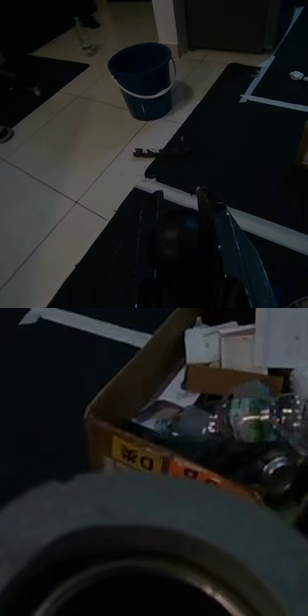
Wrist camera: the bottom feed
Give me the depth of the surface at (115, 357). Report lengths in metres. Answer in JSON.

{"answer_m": 0.996}

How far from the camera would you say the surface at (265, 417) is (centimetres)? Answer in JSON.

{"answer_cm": 74.3}

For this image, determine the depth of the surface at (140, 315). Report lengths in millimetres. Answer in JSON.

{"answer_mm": 1050}

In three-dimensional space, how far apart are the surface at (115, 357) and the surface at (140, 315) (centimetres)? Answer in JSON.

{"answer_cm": 10.2}

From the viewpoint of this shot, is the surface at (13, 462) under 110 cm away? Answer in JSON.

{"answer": true}

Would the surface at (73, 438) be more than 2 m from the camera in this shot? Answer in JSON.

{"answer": false}

